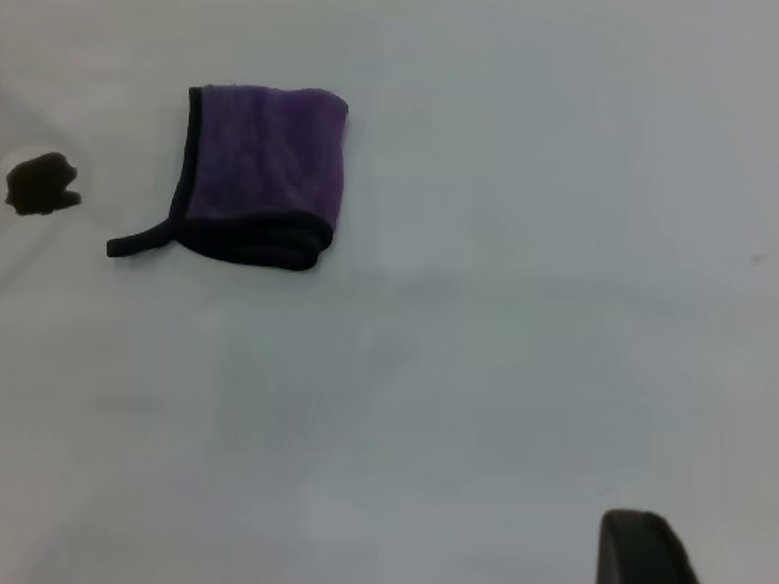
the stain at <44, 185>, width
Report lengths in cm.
4.3 cm

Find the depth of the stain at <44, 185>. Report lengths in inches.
23.1 in

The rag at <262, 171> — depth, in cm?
56.0 cm

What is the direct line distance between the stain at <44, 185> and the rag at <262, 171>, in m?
0.141 m

